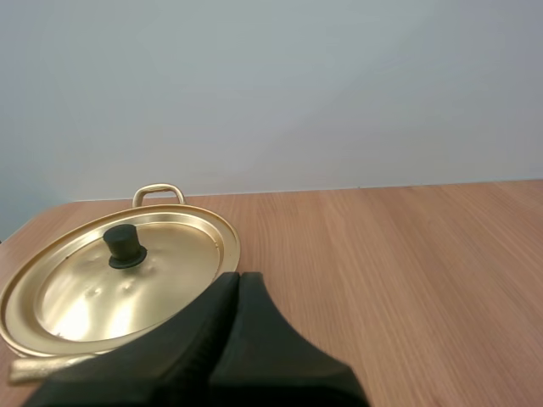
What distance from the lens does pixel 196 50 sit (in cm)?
40.0

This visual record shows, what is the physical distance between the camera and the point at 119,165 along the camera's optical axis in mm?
478

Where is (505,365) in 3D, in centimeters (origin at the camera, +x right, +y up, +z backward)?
(16.7, -11.9, -24.0)

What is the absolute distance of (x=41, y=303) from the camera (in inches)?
8.90

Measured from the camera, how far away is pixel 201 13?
14.96 inches

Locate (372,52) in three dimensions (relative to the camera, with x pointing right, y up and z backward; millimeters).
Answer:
(118, 187, -407)

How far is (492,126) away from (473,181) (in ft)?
0.283

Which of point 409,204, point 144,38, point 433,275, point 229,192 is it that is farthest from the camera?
point 229,192

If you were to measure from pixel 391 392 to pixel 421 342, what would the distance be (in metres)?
0.052

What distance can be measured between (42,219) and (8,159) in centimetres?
9.9

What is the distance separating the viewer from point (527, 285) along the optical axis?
1.012 feet

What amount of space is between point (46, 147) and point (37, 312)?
332 mm

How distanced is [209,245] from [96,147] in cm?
29.4

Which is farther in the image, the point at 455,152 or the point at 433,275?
the point at 455,152

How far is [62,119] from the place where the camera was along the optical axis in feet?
1.443

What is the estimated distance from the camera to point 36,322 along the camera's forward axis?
20.8cm

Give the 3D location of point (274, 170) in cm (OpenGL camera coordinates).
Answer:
(-0.5, 4.7, -48.7)

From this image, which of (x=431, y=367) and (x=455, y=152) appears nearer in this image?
(x=431, y=367)

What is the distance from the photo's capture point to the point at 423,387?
22.9cm

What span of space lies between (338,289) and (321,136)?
227 millimetres

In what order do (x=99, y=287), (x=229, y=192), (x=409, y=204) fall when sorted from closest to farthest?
(x=99, y=287) < (x=409, y=204) < (x=229, y=192)

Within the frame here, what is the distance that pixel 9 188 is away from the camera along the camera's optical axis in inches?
19.44
